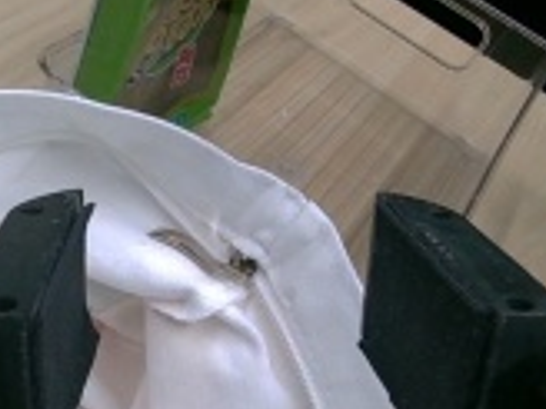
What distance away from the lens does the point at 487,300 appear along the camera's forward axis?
8.5cm

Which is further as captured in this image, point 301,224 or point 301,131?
point 301,131

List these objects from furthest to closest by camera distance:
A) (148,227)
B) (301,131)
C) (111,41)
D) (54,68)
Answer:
(301,131) → (54,68) → (111,41) → (148,227)

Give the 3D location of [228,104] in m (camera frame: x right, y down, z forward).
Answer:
(-0.026, -0.055, 0.403)

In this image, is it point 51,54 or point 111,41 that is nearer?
point 111,41

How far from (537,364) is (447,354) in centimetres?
1.0

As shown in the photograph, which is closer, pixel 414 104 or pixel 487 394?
pixel 487 394

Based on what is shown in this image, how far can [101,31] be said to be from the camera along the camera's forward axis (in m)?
0.246

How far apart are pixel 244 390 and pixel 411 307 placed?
0.123 m

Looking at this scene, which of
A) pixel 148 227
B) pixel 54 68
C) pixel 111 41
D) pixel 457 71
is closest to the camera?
pixel 148 227

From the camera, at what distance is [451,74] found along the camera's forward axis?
52.2 cm

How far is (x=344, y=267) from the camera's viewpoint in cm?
20.4

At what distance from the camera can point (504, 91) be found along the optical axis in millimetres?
539

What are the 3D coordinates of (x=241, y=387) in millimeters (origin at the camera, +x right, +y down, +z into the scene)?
(-10, 55, 213)

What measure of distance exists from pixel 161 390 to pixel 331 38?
330mm

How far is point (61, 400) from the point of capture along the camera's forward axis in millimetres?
87

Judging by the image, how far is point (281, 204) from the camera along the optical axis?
21.2 cm

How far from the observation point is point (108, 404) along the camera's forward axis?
23.8cm

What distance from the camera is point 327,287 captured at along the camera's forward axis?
206 mm

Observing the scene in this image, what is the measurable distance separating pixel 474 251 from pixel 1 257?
61 millimetres

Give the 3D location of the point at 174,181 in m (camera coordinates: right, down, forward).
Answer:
(-0.030, -0.007, 0.215)

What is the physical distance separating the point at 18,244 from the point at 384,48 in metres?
0.445

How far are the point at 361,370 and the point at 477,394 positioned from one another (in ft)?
0.377
